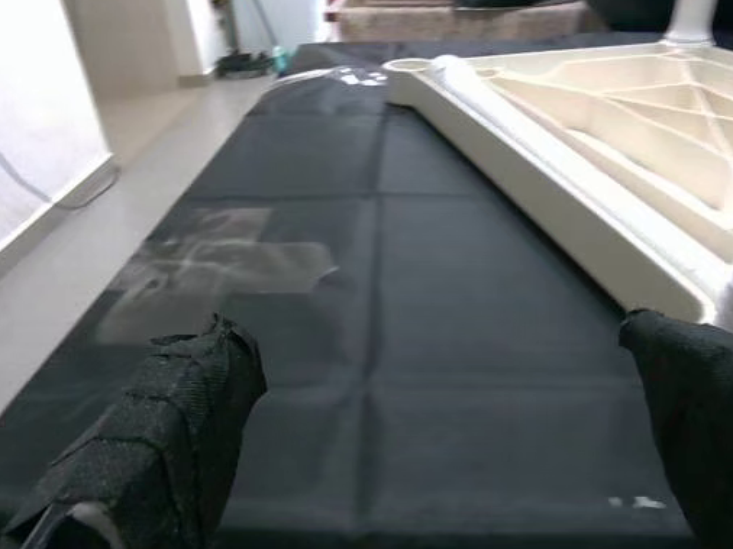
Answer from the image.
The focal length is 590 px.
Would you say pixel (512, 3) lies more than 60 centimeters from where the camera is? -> Yes
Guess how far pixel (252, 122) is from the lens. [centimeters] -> Roughly 57.4 centimeters.
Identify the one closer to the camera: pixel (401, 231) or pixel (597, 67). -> pixel (401, 231)
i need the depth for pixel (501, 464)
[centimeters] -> That's 20.4 centimeters.
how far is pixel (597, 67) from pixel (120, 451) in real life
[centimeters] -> About 61.7 centimeters apart.
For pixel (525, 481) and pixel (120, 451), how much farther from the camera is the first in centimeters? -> 13.1 centimeters, approximately.
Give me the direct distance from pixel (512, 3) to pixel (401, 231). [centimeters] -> About 102.2 centimeters.
